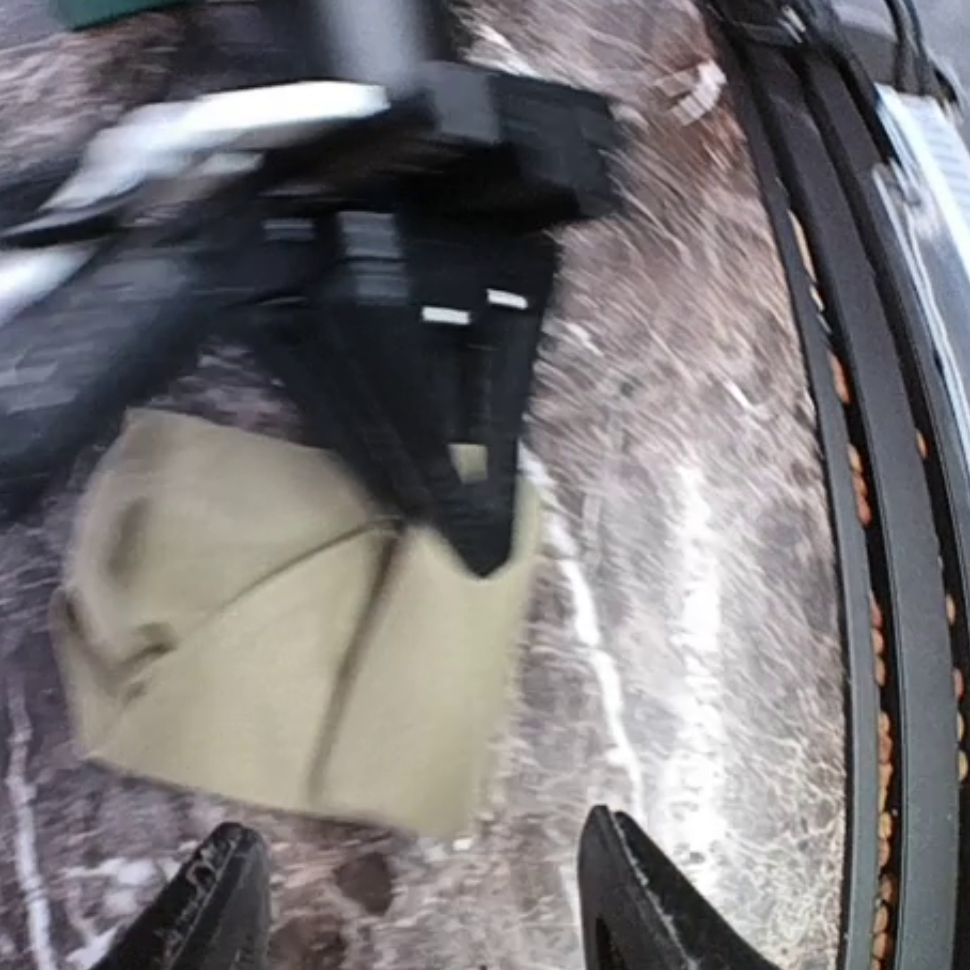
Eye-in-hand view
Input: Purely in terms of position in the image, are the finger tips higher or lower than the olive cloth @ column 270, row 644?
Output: Lower.
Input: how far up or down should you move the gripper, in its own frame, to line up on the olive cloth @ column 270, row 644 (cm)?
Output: Down 2.7 cm.
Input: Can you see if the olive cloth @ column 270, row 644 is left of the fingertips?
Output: Yes
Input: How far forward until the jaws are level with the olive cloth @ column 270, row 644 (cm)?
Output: Approximately 8.3 cm.
